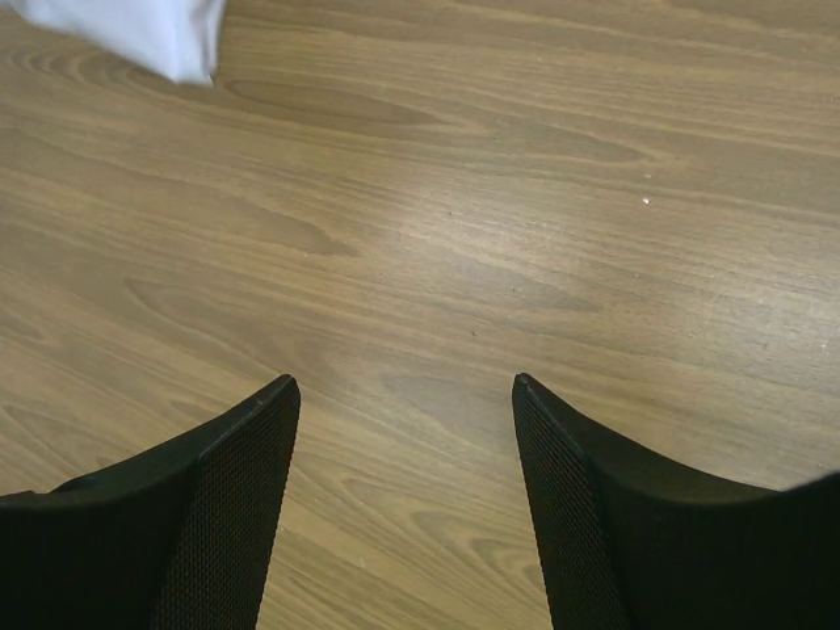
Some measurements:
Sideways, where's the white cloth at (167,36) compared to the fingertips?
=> Close to 15.1 centimeters to the left.
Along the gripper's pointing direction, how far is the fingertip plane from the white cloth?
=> Around 25.7 centimeters to go.
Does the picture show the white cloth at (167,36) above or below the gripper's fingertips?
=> The white cloth at (167,36) appears above the gripper's fingertips in the picture.
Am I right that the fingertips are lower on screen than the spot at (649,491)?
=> No.
